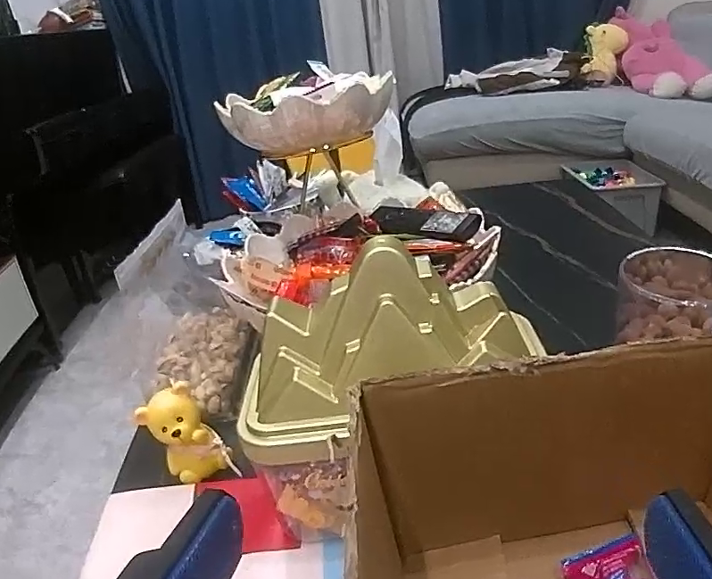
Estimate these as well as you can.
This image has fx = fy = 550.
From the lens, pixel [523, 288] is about 654mm away.
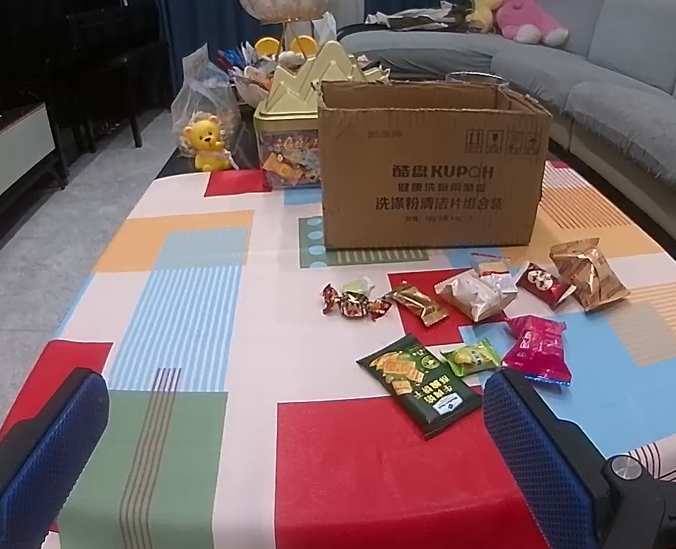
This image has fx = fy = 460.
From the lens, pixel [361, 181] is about 430mm away.
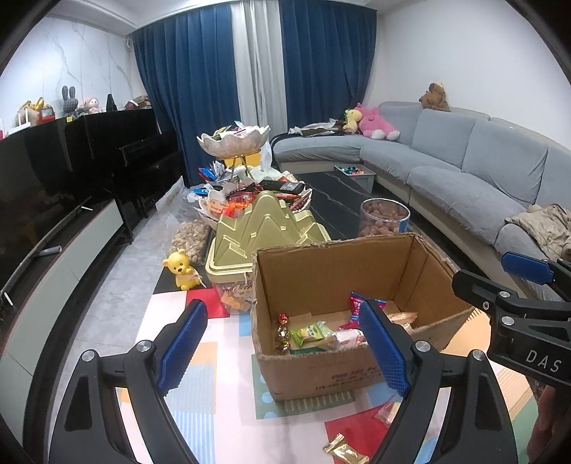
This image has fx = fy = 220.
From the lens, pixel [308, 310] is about 341mm away.
